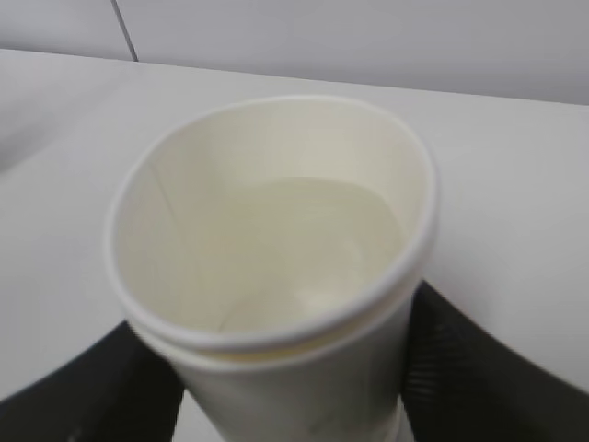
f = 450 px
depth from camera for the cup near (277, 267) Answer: about 0.145 metres
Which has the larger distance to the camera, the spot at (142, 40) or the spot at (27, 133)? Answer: the spot at (142, 40)
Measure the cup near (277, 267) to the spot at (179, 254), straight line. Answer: about 0.038 metres
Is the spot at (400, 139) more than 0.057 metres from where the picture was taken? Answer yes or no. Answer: yes
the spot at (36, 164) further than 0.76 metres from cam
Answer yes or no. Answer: no
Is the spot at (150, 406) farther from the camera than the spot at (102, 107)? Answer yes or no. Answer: no
